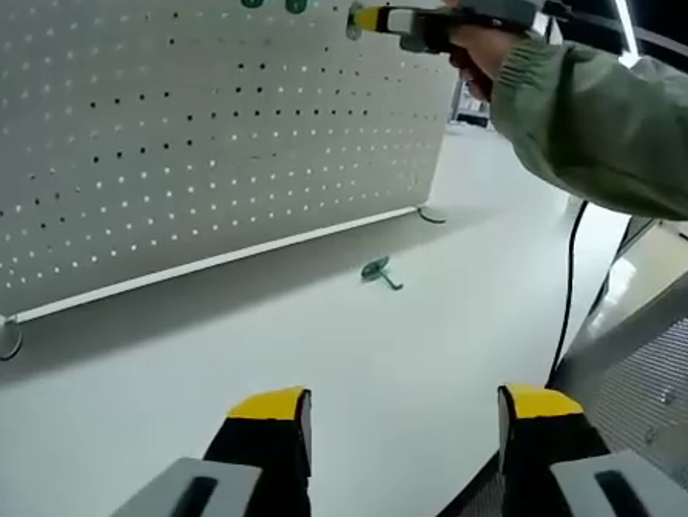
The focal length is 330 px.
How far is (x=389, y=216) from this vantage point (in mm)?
552

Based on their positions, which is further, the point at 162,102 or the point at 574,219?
the point at 574,219

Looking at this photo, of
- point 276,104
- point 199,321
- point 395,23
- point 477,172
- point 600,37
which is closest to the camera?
point 395,23

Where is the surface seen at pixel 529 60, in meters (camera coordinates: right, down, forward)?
(0.119, -0.132, 0.162)

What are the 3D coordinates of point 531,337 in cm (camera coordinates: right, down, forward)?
(21.5, 9.7, 33.0)

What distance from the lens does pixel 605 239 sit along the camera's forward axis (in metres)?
0.607

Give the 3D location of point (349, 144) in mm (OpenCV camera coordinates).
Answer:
(4, -152, 419)

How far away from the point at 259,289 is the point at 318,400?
152 mm

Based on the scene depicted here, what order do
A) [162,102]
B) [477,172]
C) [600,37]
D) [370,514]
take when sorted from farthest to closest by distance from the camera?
[600,37]
[477,172]
[162,102]
[370,514]

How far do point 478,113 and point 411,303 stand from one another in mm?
3950

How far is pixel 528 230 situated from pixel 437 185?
0.240m

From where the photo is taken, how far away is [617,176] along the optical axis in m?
0.153

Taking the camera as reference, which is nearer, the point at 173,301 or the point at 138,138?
the point at 138,138

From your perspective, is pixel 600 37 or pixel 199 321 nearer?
pixel 199 321

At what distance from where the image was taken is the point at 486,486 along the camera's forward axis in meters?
0.192

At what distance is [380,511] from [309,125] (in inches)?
15.24

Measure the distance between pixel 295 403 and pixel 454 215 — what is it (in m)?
0.563

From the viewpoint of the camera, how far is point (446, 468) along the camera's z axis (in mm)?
203

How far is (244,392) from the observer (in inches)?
9.78

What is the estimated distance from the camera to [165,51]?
0.223 metres

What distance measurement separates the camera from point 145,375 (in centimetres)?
23.9

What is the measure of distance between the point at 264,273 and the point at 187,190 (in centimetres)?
13.3

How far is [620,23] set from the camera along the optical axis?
8.221 feet
